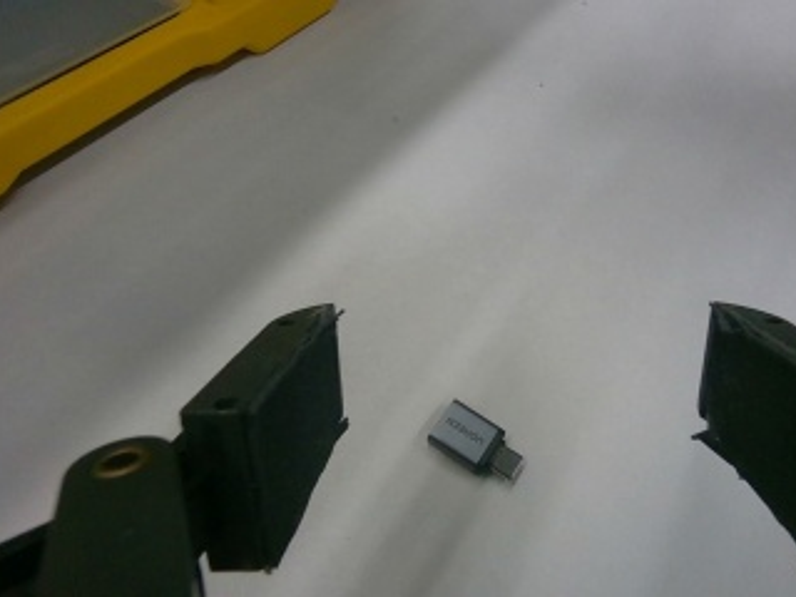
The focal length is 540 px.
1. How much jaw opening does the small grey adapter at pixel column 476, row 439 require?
Somewhere near 0.6 inches.
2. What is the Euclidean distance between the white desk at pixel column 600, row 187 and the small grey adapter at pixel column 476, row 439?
I'd say 4.8 inches.
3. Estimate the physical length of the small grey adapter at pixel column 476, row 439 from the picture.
Estimated 1.0 inches.
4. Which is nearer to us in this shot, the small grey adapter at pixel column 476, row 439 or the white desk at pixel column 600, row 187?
The small grey adapter is closer to the camera.
